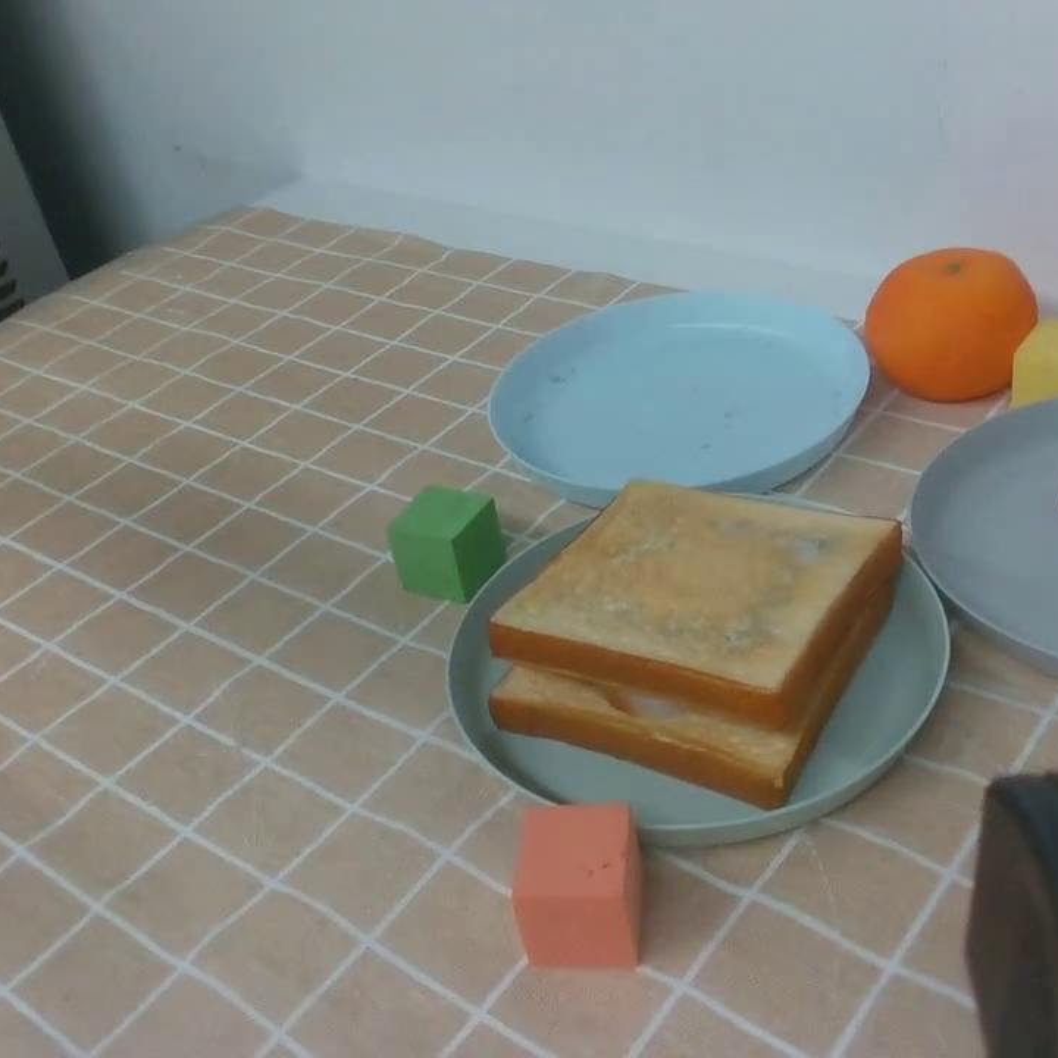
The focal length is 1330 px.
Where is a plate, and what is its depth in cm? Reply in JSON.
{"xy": [692, 391], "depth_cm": 67.5}
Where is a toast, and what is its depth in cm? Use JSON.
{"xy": [692, 607], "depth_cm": 47.3}
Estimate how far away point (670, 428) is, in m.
0.65
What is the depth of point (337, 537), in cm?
63.0
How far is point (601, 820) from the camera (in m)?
0.42
